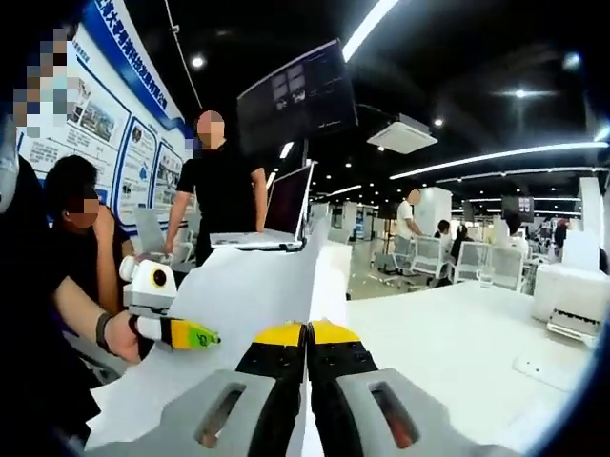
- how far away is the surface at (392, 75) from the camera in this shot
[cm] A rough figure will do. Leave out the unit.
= 170
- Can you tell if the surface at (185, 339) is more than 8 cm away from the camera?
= yep
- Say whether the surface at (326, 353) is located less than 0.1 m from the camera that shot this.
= yep
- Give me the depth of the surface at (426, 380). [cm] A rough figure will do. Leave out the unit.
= 19
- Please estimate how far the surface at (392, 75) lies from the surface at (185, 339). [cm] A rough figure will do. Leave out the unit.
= 277
